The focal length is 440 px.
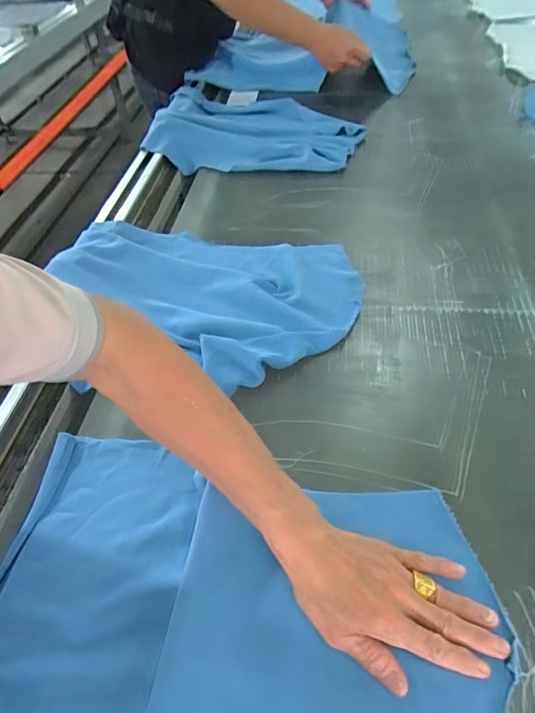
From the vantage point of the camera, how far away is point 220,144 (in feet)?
3.061

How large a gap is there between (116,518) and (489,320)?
0.509 meters

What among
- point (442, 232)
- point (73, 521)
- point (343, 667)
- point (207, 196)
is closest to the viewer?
point (343, 667)

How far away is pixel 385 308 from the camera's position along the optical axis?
607mm

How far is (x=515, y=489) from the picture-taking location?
436 mm

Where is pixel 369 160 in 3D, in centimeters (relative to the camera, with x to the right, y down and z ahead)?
(20.1, -38.8, 88.5)

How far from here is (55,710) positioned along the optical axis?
1.103 feet

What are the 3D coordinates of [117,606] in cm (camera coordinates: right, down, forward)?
(-13.1, 21.9, 38.6)

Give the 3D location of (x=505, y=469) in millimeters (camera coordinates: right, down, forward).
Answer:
(239, 113, 448)

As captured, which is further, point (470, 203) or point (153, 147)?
point (153, 147)

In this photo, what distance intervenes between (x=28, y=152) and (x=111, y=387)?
222.6 cm

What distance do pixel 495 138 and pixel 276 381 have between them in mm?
781

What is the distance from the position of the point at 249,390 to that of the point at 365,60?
925 mm

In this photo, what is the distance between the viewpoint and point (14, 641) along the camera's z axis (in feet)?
1.219

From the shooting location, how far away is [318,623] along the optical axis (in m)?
0.343

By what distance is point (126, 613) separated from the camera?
38.1cm

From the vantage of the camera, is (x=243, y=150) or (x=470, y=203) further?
(x=243, y=150)

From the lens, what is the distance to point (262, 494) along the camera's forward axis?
357 millimetres

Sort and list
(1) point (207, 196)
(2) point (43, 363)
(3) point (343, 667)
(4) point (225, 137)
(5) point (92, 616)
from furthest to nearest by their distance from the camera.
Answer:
1. (4) point (225, 137)
2. (1) point (207, 196)
3. (5) point (92, 616)
4. (3) point (343, 667)
5. (2) point (43, 363)

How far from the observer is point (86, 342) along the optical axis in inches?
11.99

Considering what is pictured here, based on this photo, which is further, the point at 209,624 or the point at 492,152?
the point at 492,152

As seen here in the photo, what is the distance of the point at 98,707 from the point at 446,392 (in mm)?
443

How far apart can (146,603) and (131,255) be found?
489mm
